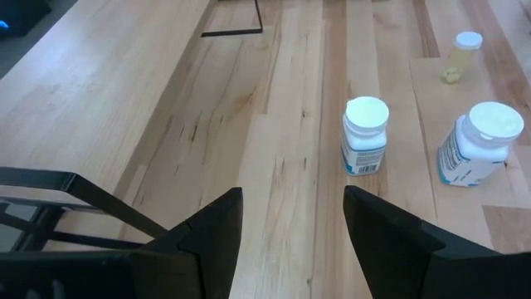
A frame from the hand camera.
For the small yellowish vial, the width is 24 mm.
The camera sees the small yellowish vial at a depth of 308 mm.
